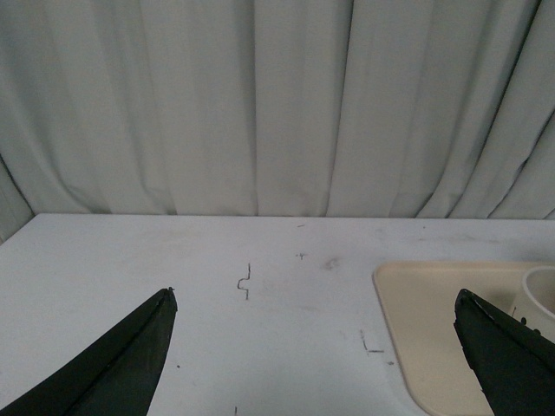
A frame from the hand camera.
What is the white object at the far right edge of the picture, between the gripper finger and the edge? It looks like a white cup or mug, partly cut off by the edge of the picture.
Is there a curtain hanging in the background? Yes, there is.
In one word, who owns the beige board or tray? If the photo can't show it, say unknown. Unknown
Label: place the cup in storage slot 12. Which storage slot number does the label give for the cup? The label gives storage slot 12.
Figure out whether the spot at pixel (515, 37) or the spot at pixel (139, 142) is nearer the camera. the spot at pixel (515, 37)
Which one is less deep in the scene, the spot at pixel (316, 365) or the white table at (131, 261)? the spot at pixel (316, 365)
